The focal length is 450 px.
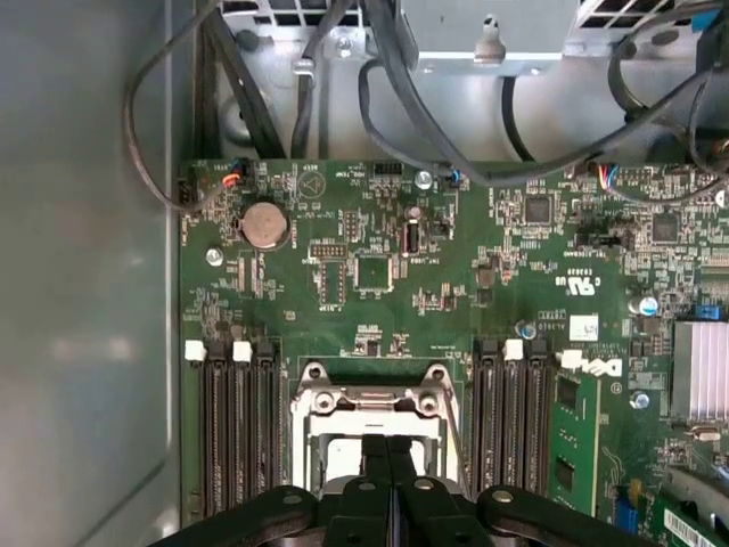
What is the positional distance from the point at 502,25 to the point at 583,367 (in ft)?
0.498

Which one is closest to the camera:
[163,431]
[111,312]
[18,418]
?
[18,418]

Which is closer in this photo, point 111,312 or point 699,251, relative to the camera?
point 111,312

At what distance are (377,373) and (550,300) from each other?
0.280 feet

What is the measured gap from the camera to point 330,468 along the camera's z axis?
0.659ft

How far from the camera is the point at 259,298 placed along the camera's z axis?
0.677 feet

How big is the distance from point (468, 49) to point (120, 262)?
0.445 ft

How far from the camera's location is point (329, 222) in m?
0.205

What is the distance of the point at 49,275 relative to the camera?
126mm

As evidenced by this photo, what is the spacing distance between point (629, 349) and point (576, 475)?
0.208ft

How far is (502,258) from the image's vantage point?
20.5 centimetres

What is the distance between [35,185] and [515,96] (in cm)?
19.6

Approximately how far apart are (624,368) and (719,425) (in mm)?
47

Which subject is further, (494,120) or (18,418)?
(494,120)

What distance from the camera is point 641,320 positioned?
0.201 metres

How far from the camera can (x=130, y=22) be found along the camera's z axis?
16.7 centimetres

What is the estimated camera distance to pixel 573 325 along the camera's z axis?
0.672 feet

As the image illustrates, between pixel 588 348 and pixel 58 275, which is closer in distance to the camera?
pixel 58 275

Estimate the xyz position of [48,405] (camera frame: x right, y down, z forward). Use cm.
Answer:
(-8.8, 3.6, 12.6)

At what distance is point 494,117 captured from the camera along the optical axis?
213mm

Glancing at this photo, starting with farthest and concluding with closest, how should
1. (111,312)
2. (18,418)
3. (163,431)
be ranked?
(163,431), (111,312), (18,418)

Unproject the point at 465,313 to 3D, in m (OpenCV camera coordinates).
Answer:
(0.047, 0.016, 0.205)

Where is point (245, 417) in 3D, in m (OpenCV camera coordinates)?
(-0.053, 0.064, 0.206)
